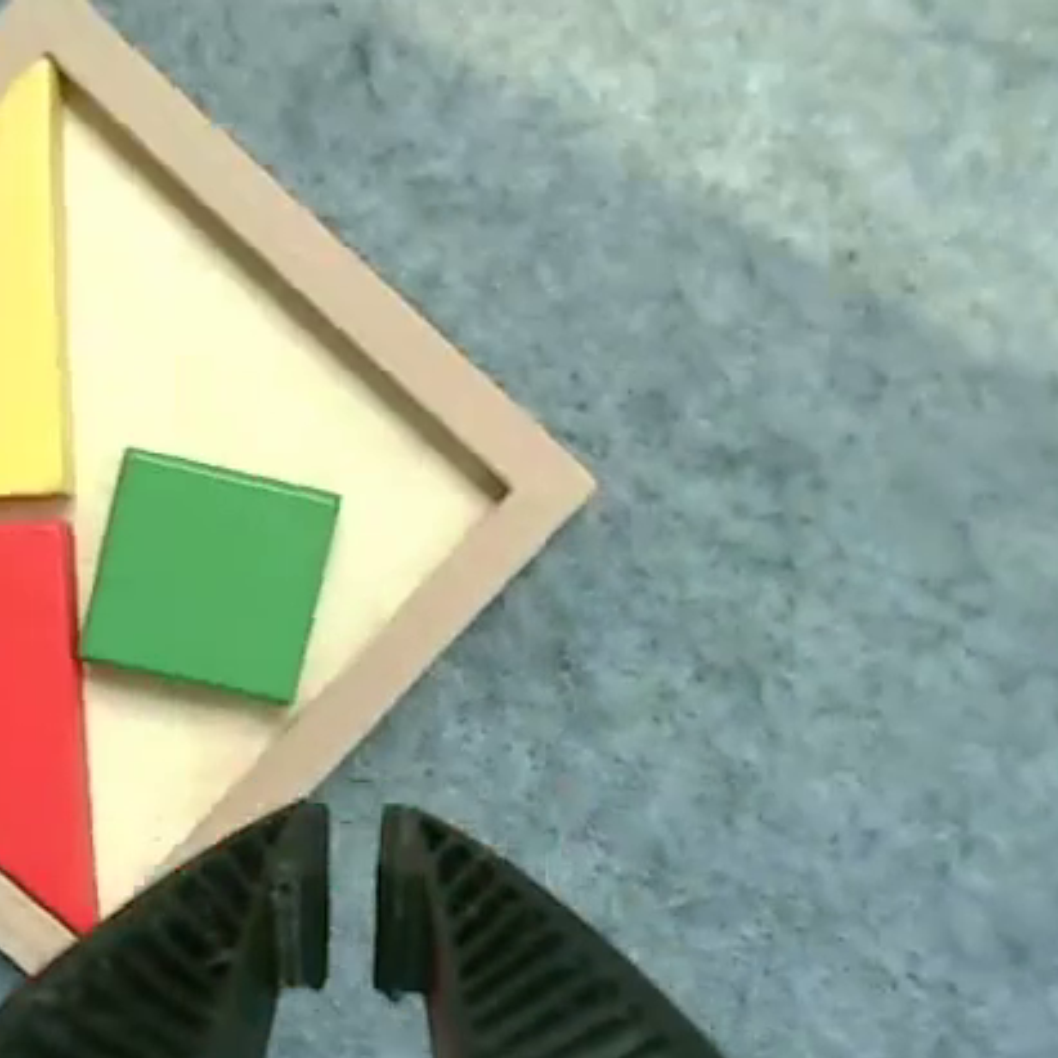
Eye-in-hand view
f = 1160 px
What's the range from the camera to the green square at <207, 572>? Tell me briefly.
About 18.4cm from the camera.

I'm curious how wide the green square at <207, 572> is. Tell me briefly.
Approximately 3.5cm.

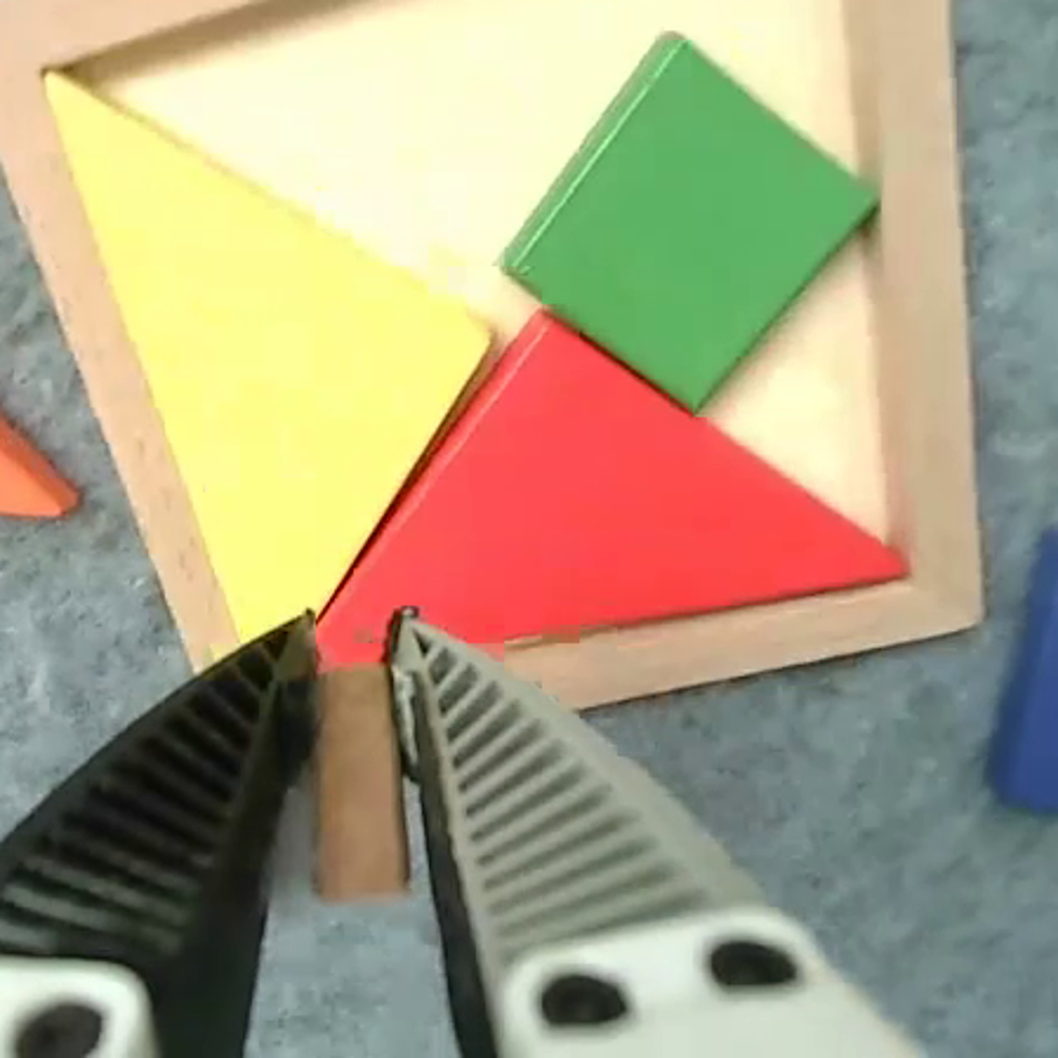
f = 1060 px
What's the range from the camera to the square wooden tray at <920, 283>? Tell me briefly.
About 14.2cm from the camera.

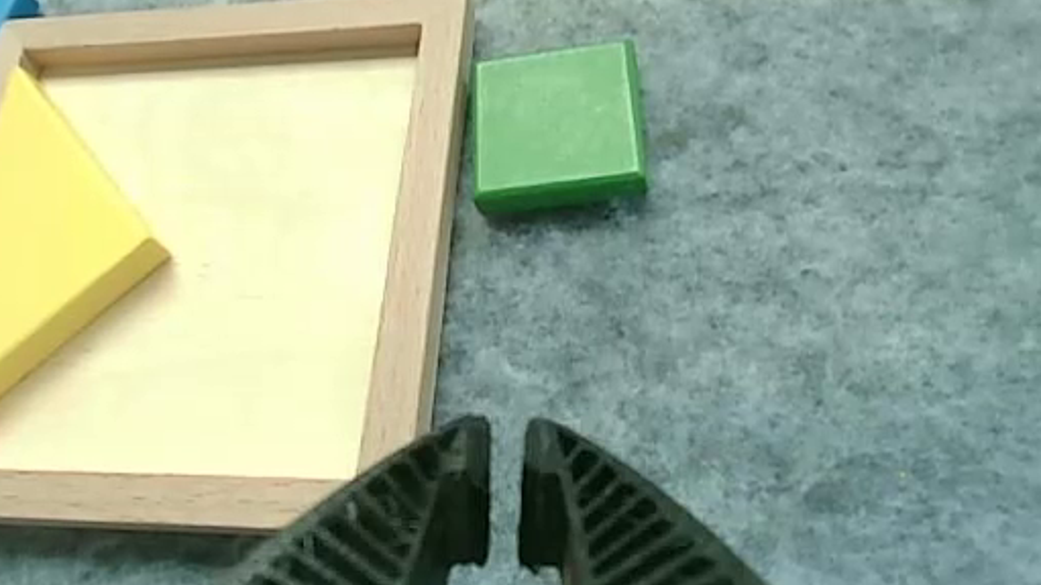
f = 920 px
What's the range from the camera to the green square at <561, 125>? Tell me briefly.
About 18.7cm from the camera.

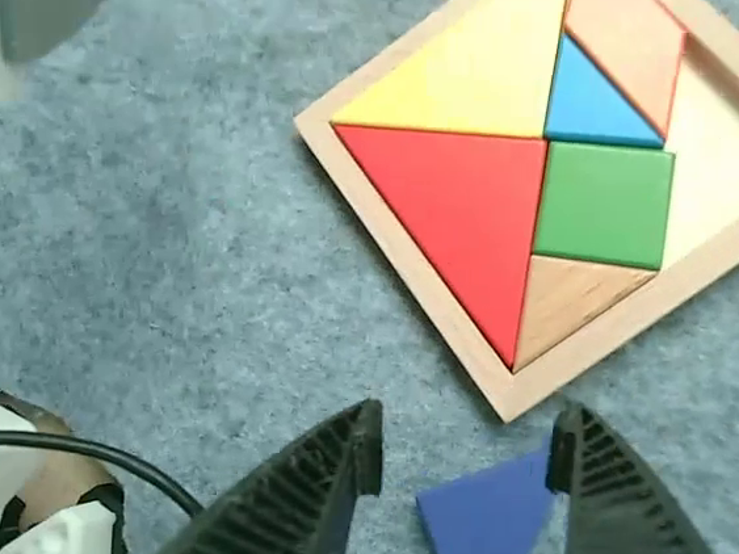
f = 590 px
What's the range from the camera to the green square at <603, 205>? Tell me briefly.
About 16.7cm from the camera.

